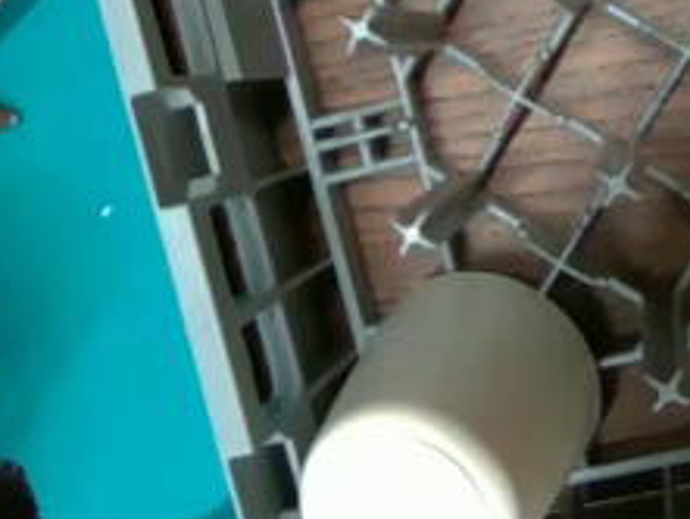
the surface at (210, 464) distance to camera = 38.8 cm
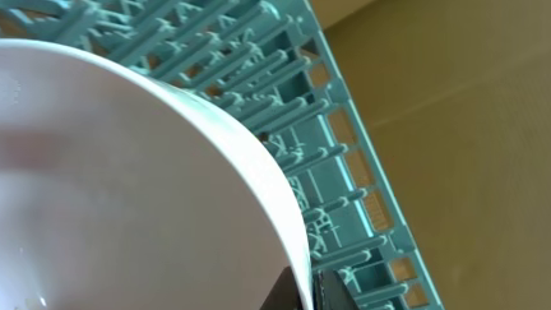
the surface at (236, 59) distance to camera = 39.2 cm
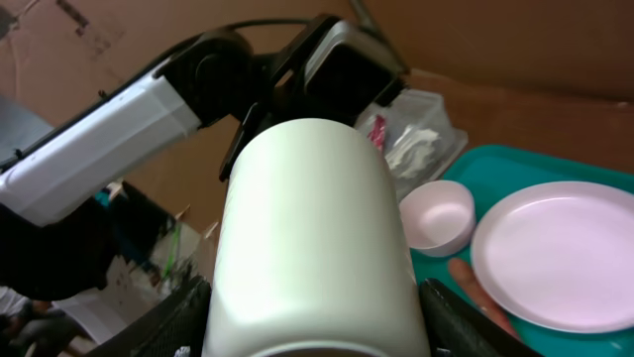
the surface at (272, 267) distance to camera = 7.6 cm
